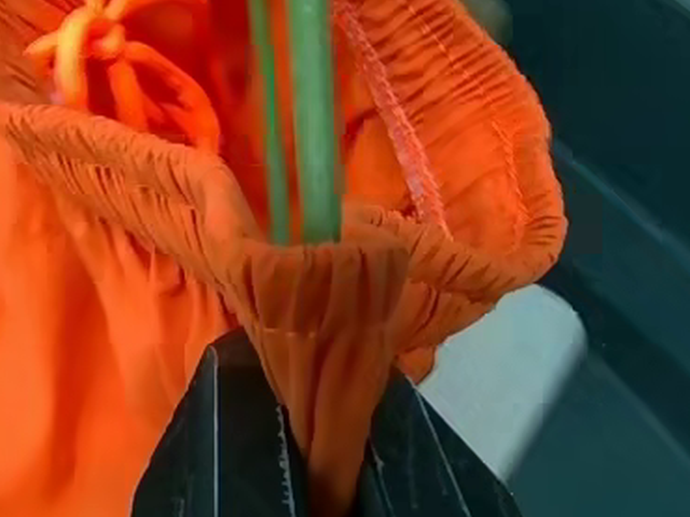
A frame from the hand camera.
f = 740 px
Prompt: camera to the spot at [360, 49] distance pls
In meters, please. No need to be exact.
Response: Roughly 0.13 m

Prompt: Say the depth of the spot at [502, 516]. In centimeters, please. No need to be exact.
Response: Roughly 7 cm

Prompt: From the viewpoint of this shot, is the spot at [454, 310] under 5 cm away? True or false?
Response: False

